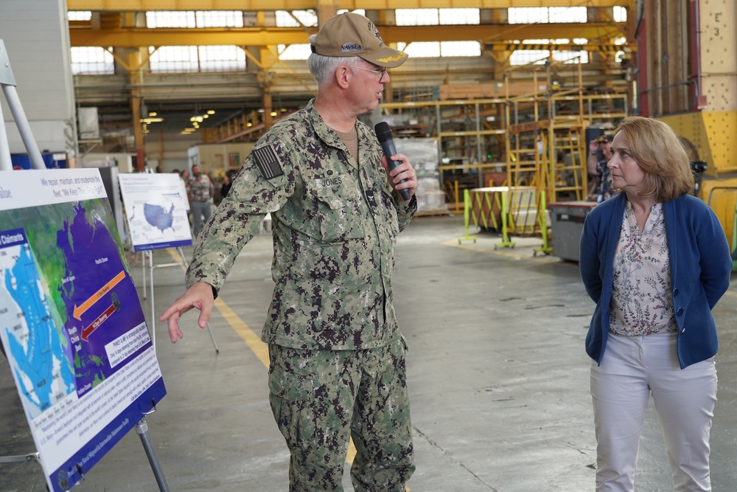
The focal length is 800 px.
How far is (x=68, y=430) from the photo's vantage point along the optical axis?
2.17 m

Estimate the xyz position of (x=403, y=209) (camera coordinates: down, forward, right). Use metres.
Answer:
(-0.13, 2.92, 0.13)

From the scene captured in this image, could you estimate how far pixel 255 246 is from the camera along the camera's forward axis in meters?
20.6

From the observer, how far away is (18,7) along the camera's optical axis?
18000 mm

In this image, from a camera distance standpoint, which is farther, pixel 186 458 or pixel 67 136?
pixel 67 136

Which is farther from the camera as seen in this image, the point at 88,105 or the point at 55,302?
the point at 88,105

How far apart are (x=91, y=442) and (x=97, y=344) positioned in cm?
31

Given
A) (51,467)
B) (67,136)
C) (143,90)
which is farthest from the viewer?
(143,90)

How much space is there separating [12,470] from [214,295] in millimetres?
2906

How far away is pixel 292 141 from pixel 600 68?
1374 inches

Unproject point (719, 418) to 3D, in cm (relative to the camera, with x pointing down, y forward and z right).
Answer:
(105, 487, 214)

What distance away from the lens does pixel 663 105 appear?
42.6 ft

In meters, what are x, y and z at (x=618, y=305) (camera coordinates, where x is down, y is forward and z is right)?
(0.22, 3.05, 0.95)

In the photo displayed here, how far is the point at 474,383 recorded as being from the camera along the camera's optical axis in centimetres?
605

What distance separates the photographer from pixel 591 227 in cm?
315

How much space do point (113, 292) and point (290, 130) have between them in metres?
0.79

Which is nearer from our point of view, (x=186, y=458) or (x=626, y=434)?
(x=626, y=434)

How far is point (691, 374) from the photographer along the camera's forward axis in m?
2.94

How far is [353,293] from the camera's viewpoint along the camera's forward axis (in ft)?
8.64

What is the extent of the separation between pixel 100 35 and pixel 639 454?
26944mm

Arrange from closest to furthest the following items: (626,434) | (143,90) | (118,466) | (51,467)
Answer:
(51,467), (626,434), (118,466), (143,90)

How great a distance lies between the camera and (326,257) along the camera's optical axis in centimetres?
261

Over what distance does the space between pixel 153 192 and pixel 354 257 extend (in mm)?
5833
